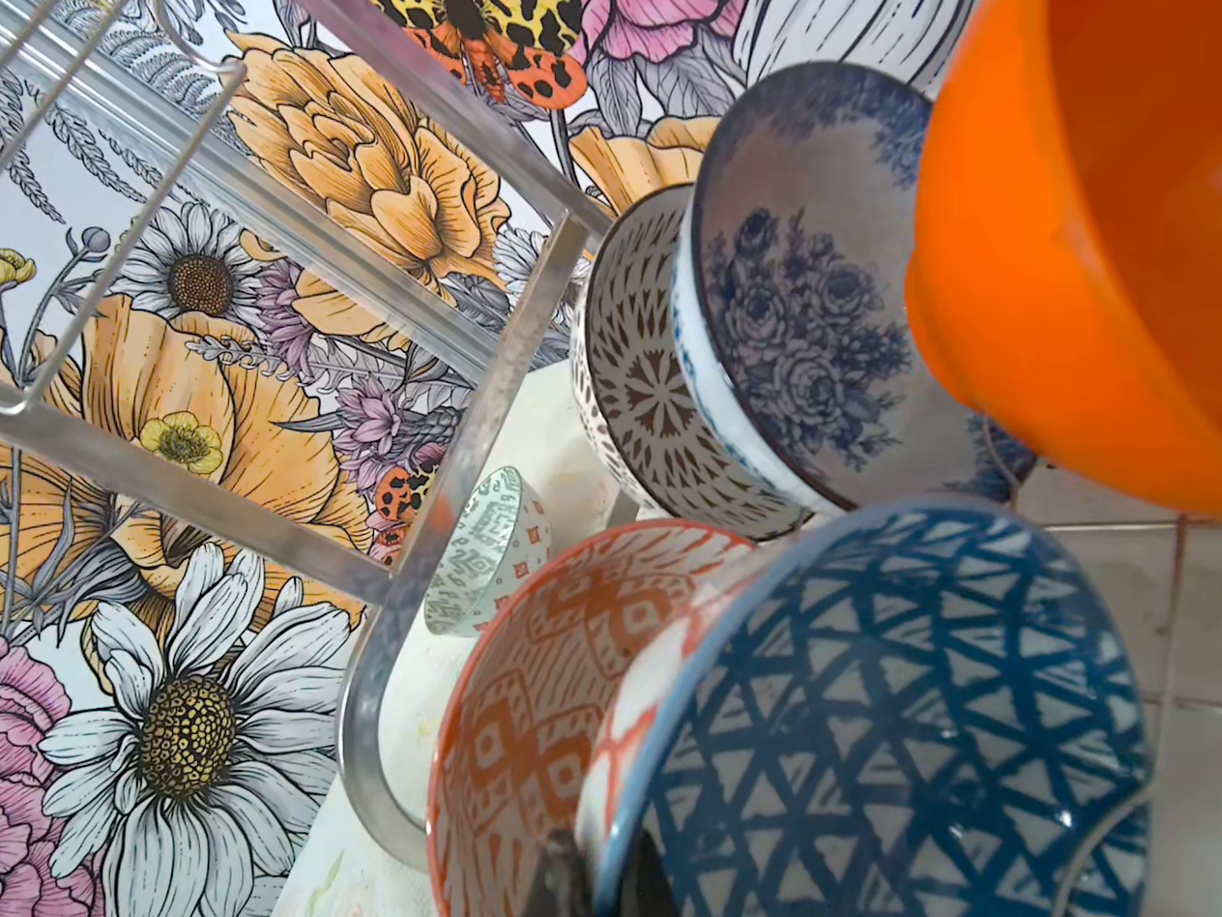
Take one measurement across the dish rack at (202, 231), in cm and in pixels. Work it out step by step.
Physical size ~ 16.3 cm
Opposite edges: (32, 451), (375, 9)
Size in pixels = sqrt((375 - 32)**2 + (451 - 9)**2) = 559 px
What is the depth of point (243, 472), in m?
0.635
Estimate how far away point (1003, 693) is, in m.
0.135
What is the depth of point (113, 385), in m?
0.582
